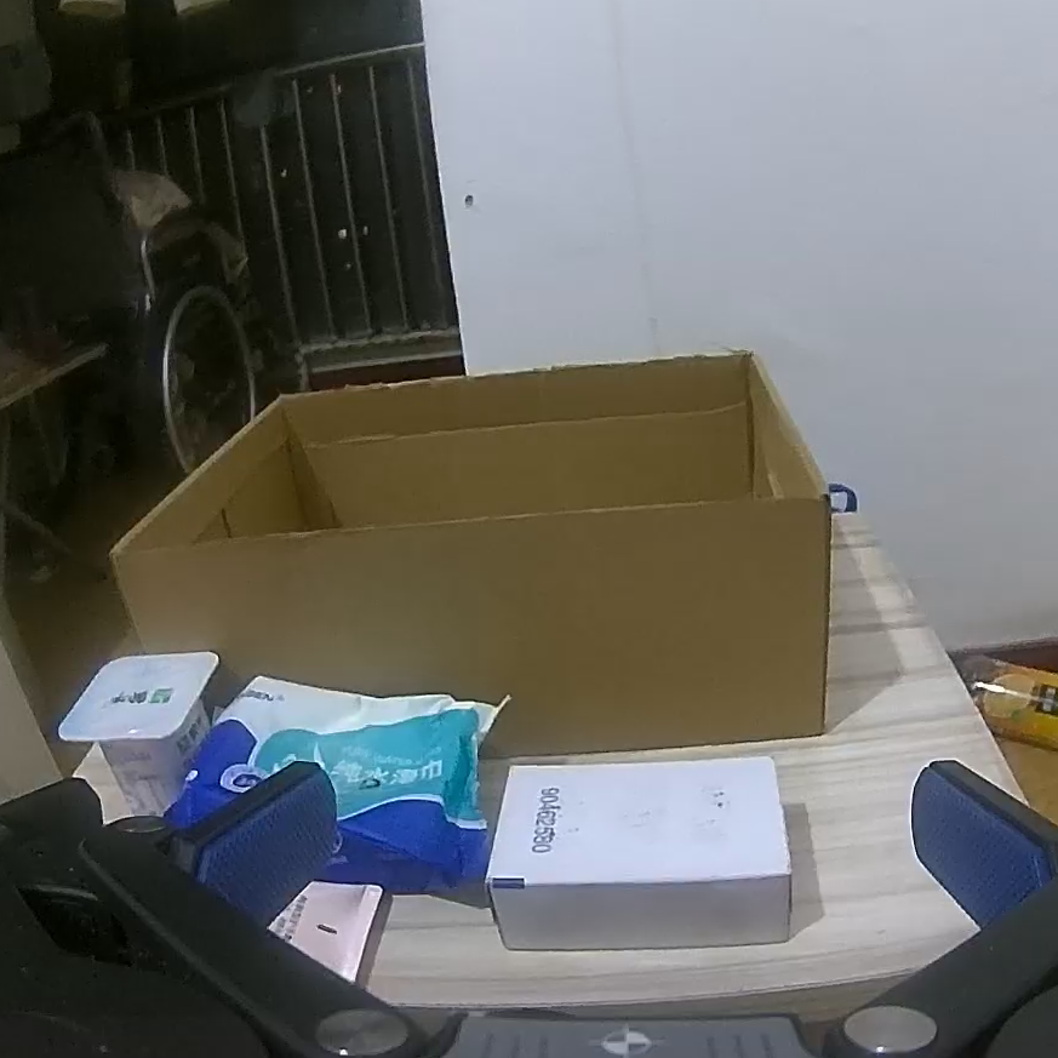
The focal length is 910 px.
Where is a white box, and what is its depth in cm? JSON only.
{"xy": [641, 867], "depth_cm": 28.3}
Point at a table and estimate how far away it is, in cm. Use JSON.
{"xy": [887, 624], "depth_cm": 45.4}
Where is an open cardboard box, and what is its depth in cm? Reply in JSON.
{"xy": [490, 612], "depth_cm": 37.8}
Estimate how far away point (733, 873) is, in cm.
28.0
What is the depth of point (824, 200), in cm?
104.6
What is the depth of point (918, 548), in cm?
122.5
